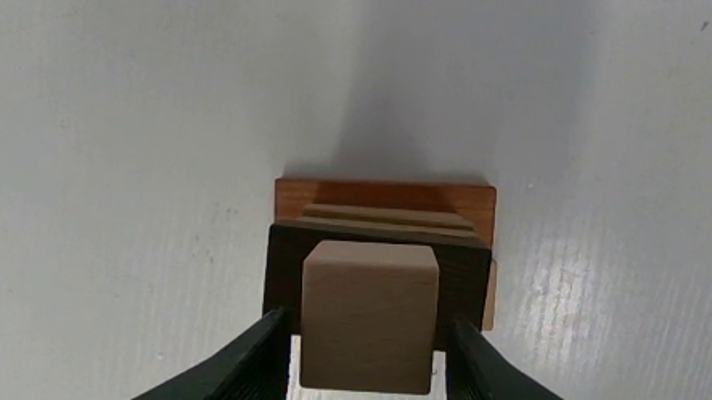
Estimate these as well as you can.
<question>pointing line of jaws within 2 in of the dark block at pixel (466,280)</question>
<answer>Yes.</answer>
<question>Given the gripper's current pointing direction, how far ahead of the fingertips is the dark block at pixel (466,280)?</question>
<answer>About 2 cm.</answer>
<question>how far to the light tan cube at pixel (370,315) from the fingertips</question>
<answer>About 1 cm.</answer>
